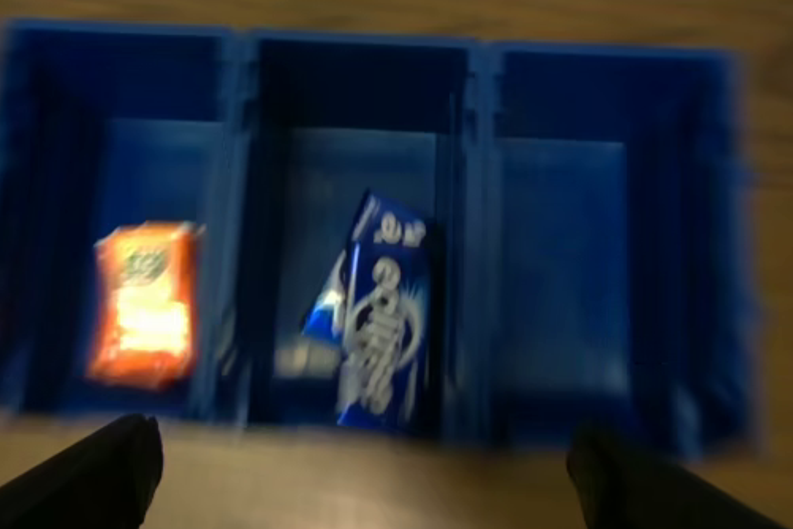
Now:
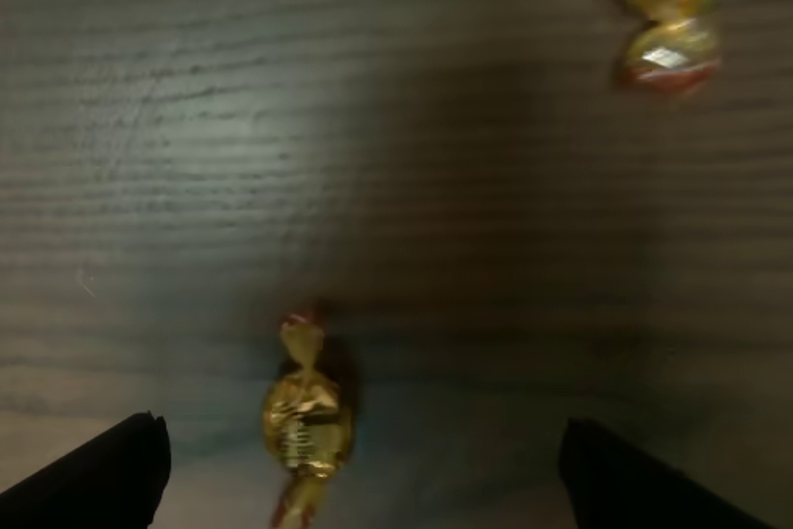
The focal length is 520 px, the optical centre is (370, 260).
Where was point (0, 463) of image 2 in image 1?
out of view
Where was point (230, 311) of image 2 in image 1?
out of view
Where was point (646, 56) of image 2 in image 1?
out of view
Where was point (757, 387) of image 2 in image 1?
out of view
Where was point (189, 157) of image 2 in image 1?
out of view
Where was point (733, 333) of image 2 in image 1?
out of view
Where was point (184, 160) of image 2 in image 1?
out of view
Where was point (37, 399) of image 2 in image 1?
out of view
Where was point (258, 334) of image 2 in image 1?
out of view
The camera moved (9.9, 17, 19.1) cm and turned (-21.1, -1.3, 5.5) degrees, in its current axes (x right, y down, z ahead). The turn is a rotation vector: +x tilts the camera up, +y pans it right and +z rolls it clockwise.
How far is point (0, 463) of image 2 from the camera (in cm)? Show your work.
Same point in image 1: out of view, so can't triangulate
Depth by eye ≈ 13.4 cm
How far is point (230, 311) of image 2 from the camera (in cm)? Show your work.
Same point in image 1: out of view, so can't triangulate
Depth by eye ≈ 12.5 cm
